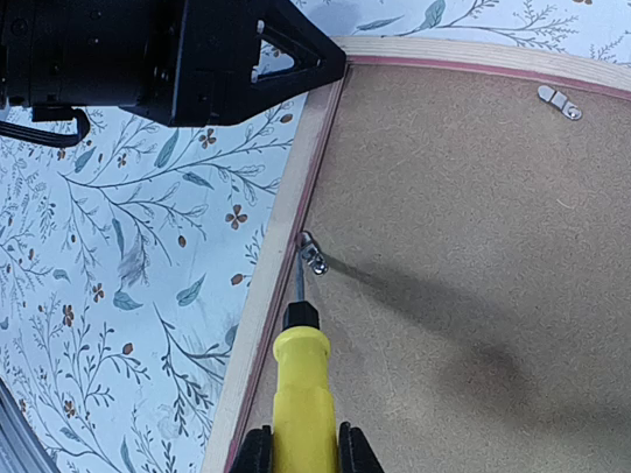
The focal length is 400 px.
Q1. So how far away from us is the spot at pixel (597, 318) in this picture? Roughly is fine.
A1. Estimated at 0.13 meters.

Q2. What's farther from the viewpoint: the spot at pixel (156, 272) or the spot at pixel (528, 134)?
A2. The spot at pixel (156, 272), I'd say.

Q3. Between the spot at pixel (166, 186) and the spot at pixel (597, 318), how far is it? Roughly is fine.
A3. Estimated: 0.26 meters.

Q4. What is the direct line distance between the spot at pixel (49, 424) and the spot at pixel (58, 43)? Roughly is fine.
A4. Looks like 0.32 meters.

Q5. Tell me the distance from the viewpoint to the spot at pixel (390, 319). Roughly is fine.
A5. 0.17 meters or so.

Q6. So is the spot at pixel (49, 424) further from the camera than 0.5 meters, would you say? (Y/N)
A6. N

